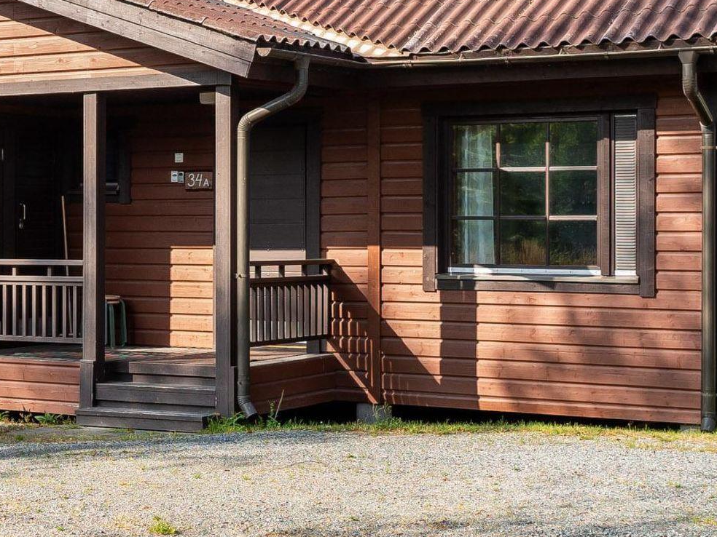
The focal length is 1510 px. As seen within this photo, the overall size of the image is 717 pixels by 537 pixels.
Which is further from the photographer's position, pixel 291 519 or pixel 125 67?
pixel 125 67

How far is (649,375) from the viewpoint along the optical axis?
38.2ft

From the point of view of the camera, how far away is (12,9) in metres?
12.3

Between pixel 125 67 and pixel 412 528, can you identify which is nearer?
pixel 412 528

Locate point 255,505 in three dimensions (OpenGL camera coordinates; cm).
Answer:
(-56, -127, -819)

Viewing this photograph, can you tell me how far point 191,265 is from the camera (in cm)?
1378

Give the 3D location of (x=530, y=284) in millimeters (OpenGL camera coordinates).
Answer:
(1334, -122, -12012)

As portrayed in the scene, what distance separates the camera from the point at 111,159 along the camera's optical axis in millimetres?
14108

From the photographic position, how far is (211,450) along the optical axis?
10.2 metres

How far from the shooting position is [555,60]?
11.2 metres

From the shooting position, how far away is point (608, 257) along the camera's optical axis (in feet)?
38.5

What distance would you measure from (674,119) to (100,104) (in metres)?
4.45

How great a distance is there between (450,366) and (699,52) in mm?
3263

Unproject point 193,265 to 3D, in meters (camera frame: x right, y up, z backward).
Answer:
(-1.51, 0.02, -13.76)

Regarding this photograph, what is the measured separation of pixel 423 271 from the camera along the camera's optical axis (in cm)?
1240

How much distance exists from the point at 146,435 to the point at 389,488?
3.11m

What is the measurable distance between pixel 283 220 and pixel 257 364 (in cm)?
174

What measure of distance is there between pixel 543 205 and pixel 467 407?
1735 mm

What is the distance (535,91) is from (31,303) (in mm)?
4510

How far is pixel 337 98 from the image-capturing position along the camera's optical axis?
497 inches
